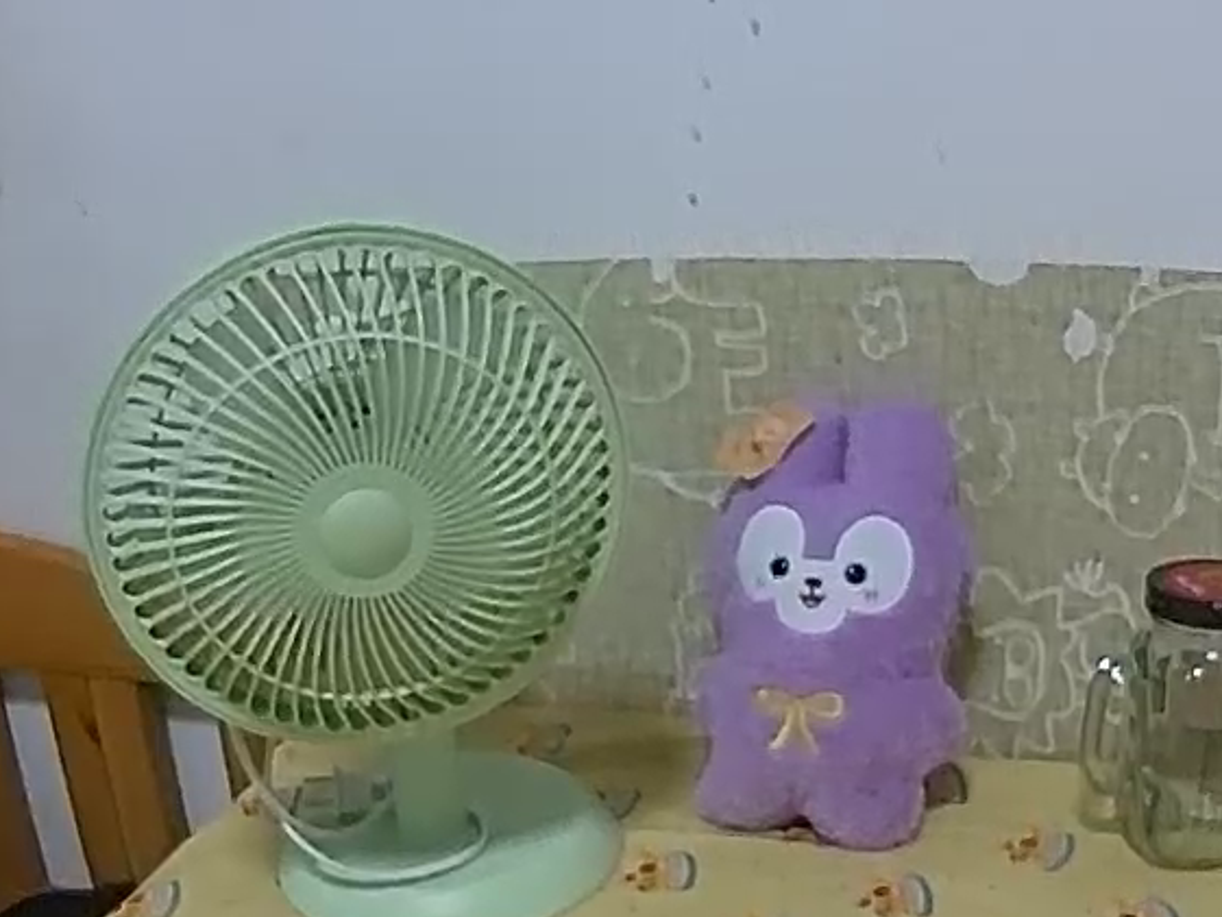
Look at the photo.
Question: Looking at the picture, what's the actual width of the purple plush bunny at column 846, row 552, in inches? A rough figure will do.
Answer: About 5 inches

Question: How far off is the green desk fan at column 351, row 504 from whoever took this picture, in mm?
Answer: About 485 millimetres

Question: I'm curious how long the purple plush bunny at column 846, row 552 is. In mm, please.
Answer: About 222 millimetres

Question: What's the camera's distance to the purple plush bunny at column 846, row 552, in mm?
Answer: About 665 millimetres

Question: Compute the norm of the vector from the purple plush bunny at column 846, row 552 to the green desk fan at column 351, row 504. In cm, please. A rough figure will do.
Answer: About 27 centimetres

